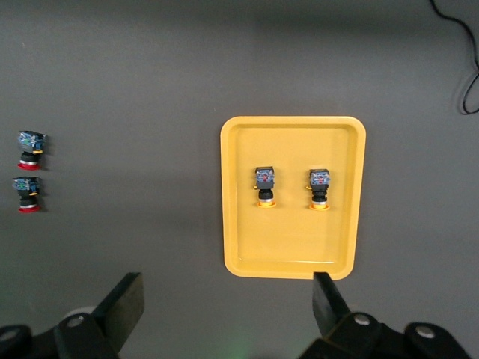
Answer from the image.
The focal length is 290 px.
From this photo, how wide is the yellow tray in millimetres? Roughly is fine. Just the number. 263
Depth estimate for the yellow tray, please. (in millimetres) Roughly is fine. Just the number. 614
